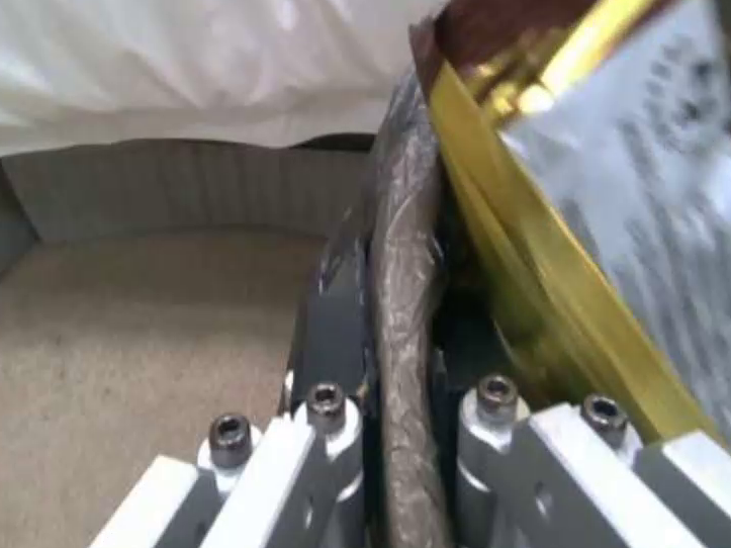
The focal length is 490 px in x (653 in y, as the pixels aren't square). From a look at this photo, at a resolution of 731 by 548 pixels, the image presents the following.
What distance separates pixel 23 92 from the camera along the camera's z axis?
481 millimetres

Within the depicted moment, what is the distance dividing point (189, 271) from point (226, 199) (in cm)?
10.0

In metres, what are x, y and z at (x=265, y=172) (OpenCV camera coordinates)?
(-0.147, -0.112, 0.722)

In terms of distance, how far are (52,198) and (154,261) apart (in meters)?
0.17

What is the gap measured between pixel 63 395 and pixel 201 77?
37.5cm

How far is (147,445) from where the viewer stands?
1.888 feet

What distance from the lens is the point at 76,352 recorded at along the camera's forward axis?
25.59 inches

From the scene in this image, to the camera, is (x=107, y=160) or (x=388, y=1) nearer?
(x=388, y=1)

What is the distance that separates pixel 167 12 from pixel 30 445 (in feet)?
1.38

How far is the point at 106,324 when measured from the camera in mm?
679

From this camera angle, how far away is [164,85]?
0.47 metres

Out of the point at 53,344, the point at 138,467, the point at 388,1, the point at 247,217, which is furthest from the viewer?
the point at 247,217

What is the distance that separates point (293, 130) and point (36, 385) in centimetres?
43.4

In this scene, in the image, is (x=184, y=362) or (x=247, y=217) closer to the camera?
(x=184, y=362)

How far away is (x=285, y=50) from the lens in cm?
43.5

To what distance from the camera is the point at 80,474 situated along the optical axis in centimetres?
55.0

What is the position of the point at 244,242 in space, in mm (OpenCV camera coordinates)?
(-192, -38, 777)

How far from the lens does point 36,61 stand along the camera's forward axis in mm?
465

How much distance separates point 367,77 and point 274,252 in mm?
365

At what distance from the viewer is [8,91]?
1.581 feet

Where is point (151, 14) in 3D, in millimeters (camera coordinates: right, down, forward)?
(-192, -174, 432)

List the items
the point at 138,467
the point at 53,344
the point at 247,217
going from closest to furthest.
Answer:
the point at 138,467 → the point at 53,344 → the point at 247,217

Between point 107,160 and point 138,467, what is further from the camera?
point 107,160
